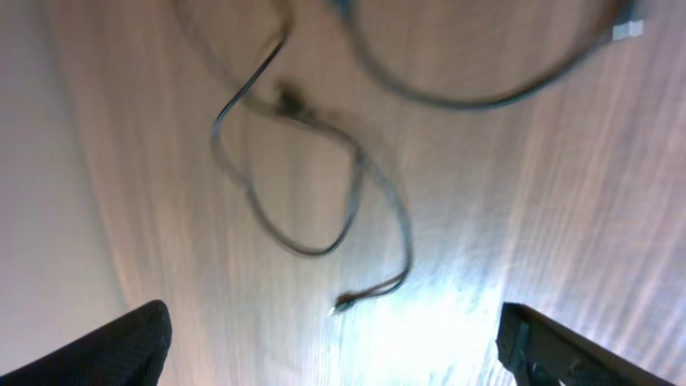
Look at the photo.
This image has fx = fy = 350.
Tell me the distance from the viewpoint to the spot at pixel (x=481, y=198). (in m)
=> 0.230 m
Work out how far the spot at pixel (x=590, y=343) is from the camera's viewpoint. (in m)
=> 0.069 m
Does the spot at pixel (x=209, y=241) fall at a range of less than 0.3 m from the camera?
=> nope
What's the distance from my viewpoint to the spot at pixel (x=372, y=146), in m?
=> 0.256 m
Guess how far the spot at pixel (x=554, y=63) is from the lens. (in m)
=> 0.187 m
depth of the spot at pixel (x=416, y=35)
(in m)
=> 0.216 m
